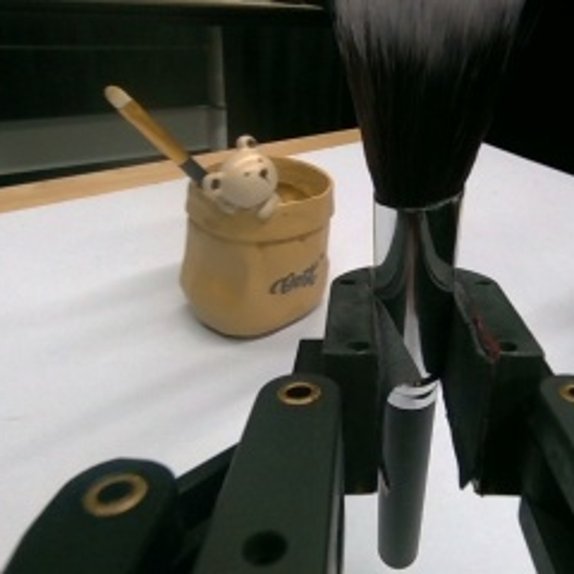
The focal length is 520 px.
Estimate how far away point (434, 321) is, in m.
0.093
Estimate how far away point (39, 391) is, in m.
0.238
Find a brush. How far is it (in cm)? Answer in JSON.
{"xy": [125, 104], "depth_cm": 21.7}
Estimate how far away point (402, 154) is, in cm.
7.8
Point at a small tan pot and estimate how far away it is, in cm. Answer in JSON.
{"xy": [254, 261], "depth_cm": 25.9}
